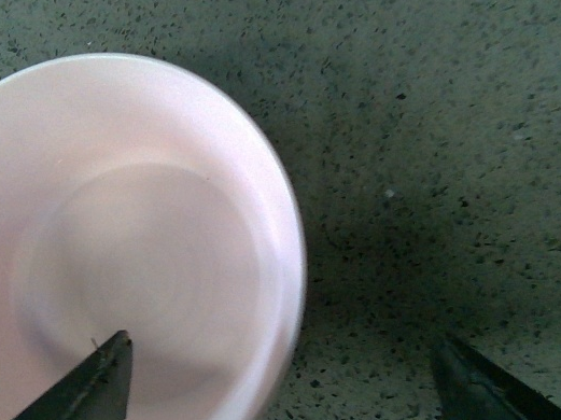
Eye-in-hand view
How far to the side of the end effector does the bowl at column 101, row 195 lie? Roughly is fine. 6 cm to the left, approximately.
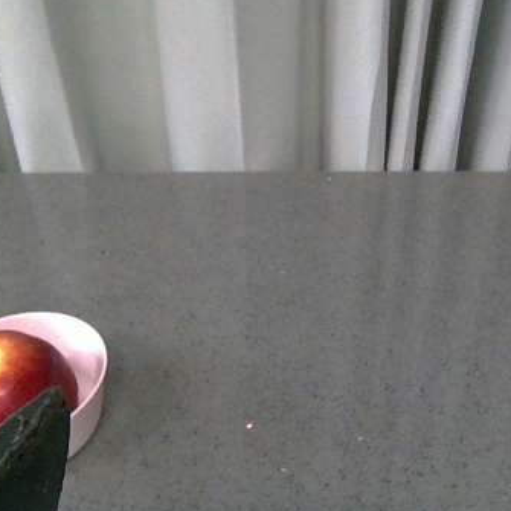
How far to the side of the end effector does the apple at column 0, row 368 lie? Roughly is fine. 16 cm to the left, approximately.
